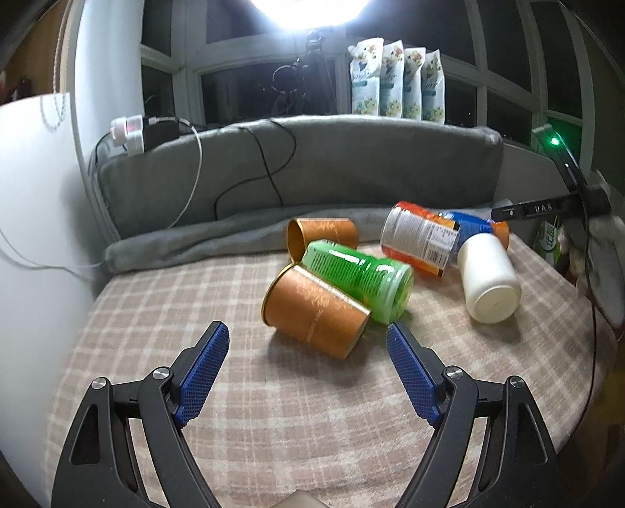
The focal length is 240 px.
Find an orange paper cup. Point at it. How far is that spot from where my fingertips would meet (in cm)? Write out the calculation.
Where the fingertips would meet: at (307, 323), depth: about 13.1 cm
Orange paper cup: at (302, 306), depth: about 19.3 cm
Ahead = object depth - fingertip depth = 19.3 - 13.1 = 6.2 cm
Right of the fingertips: about -0.4 cm
Down from the fingertips: about 0.2 cm
Straight-line distance = sqrt(ahead^2 + right^2 + down^2) = sqrt(6.2^2 + (-0.4)^2 + 0.2^2) = 6.2 cm
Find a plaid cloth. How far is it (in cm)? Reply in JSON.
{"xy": [289, 419], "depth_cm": 15.7}
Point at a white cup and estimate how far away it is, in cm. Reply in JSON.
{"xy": [491, 284], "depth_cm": 18.5}
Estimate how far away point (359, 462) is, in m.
0.12
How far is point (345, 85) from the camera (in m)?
0.85
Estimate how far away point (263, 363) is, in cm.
20.4
